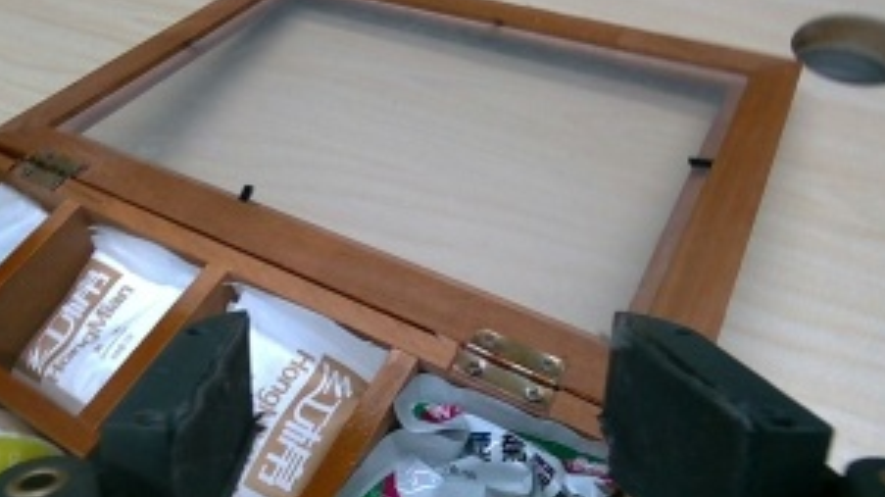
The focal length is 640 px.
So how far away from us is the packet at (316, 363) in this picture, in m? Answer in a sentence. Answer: In camera coordinates, the packet at (316, 363) has a depth of 0.179 meters.
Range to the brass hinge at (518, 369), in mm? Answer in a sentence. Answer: The camera is separated from the brass hinge at (518, 369) by 156 millimeters.
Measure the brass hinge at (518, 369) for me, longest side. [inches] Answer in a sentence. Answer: In the real world, the longest dimension of the brass hinge at (518, 369) is about 1.0 inches.
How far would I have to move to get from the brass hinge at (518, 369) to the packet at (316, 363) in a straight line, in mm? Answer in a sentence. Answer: The 3D distance between the brass hinge at (518, 369) and the packet at (316, 363) comes to 56 millimeters.
